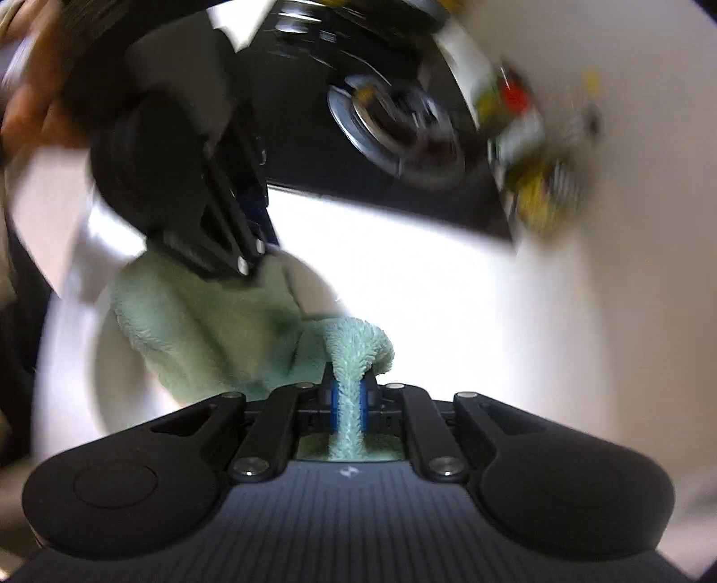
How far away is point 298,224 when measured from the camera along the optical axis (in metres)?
0.304

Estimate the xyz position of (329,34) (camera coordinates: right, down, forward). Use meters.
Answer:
(-0.030, -0.451, 0.463)

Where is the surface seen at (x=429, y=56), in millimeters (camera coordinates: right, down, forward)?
(182, -518, 592)

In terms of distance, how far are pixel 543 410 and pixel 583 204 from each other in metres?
0.317

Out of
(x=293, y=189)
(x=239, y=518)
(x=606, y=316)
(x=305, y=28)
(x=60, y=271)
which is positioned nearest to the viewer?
(x=239, y=518)

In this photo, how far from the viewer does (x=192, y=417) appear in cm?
7.4

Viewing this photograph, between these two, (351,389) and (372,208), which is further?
(372,208)

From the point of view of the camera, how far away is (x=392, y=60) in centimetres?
51.0

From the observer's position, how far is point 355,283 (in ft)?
1.005

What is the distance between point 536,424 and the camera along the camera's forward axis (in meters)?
0.066

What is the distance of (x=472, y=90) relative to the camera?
59.8 centimetres

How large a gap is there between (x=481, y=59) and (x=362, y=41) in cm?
35.1

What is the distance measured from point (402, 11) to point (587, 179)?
1.471ft

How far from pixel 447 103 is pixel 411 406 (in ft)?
1.956

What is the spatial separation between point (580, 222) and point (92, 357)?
61.7 centimetres

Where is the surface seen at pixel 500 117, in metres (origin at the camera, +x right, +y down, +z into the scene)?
(0.273, -0.306, 0.492)

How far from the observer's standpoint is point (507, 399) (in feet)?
1.094

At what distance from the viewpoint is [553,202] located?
394mm

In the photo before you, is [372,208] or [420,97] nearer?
[372,208]

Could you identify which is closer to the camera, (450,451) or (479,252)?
(450,451)

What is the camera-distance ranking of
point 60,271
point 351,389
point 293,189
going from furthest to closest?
point 293,189, point 60,271, point 351,389

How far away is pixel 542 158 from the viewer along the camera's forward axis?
40.6 cm

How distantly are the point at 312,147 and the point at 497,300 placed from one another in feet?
0.922
